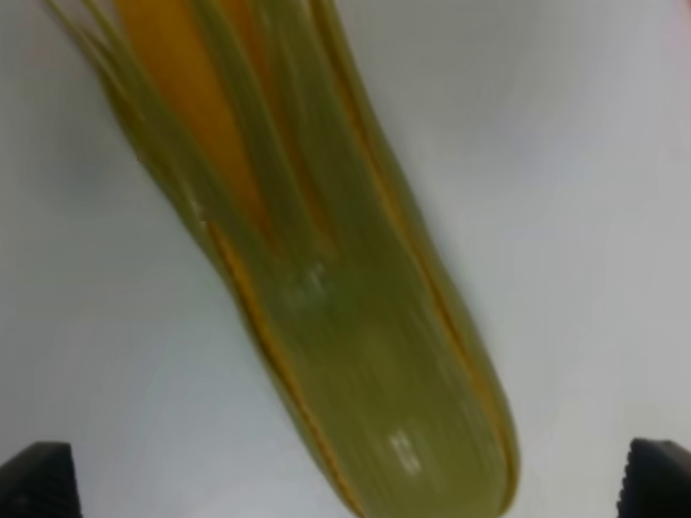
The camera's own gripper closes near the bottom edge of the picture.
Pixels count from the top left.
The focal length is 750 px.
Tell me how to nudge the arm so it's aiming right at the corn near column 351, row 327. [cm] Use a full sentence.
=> To center the corn near column 351, row 327 on the tool axis, the gripper moves 0.1 cm to the left and 0.9 cm up.
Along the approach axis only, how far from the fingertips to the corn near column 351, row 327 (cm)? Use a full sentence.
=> Along the gripper's pointing direction, the corn near column 351, row 327 lies ahead of the fingertips by 4.6 cm.
